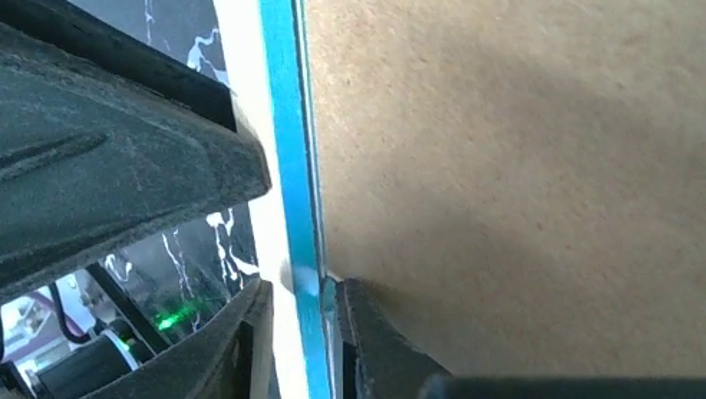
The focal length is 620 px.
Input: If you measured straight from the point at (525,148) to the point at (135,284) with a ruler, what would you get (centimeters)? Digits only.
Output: 29.8
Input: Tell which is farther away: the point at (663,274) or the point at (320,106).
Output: point at (320,106)
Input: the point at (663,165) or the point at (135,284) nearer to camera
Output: point at (663,165)
